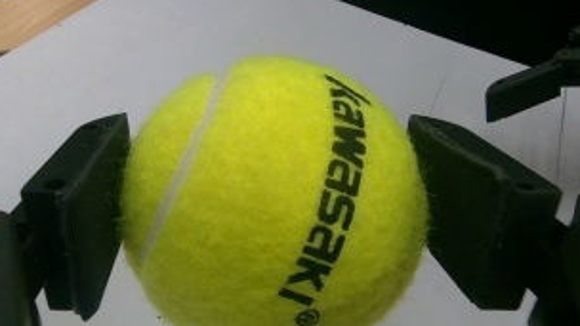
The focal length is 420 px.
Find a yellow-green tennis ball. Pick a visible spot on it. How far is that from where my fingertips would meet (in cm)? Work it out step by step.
Where the fingertips would meet: pixel (258, 161), depth ≈ 10.8 cm
Yellow-green tennis ball: pixel (275, 193), depth ≈ 7.4 cm
Forward = object depth - fingertip depth = 7.4 - 10.8 = -3.4 cm
Right of the fingertips ≈ 0.2 cm
Down from the fingertips ≈ 0.7 cm
Straight-line distance = sqrt(forward^2 + right^2 + down^2) = sqrt((-3.4)^2 + 0.2^2 + 0.7^2) = 3.5 cm
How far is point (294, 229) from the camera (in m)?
0.075
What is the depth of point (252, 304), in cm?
7.9
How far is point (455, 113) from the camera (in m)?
0.321
